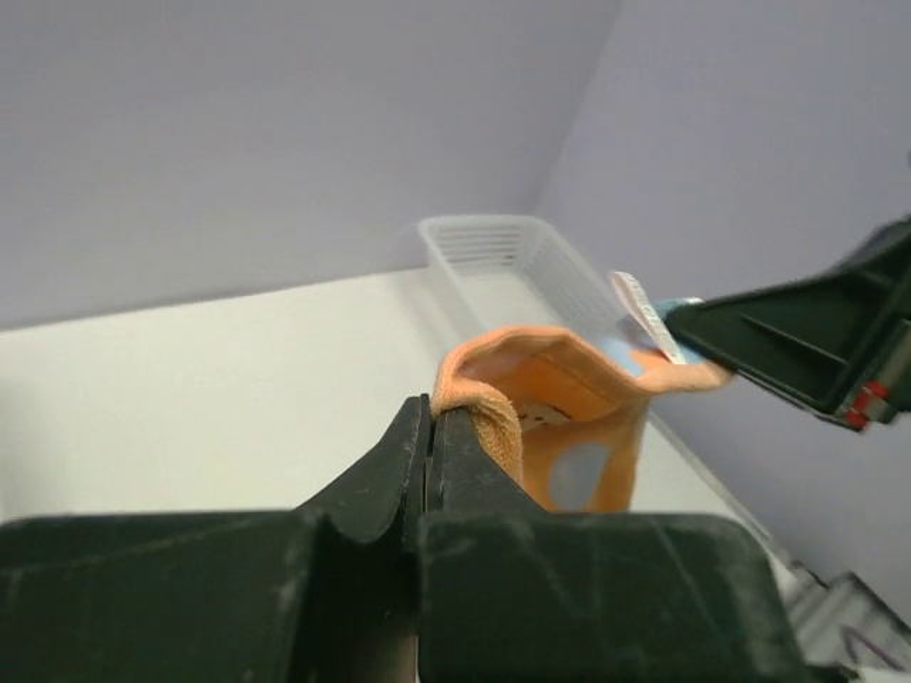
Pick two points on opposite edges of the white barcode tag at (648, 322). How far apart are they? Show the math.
Real span ≈ 5.0 cm
Opposite edges: (617, 272), (674, 363)
Span in the image = √((674 - 617)² + (363 - 272)²) = 107 px
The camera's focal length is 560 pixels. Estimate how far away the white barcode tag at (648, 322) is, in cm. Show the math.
Depth = focal length · real span / span in the image = 560 · 5.0 / 107 = 26.2 cm
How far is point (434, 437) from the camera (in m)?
0.114
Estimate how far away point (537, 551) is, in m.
0.032
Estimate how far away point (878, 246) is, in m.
0.247
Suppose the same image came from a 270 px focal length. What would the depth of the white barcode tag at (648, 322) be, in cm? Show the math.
Depth = focal length · real span / span in the image = 270 · 5.0 / 107 = 12.6 cm
